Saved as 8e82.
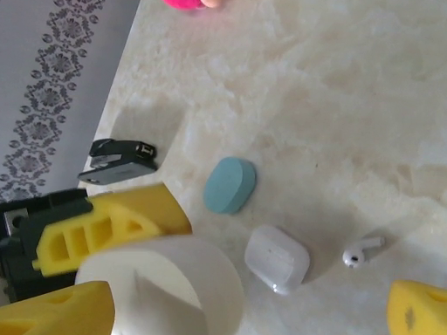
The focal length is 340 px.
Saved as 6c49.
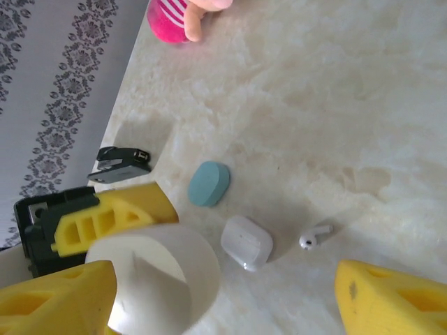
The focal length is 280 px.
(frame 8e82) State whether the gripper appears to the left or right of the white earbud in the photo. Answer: left
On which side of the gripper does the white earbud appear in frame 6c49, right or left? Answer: right
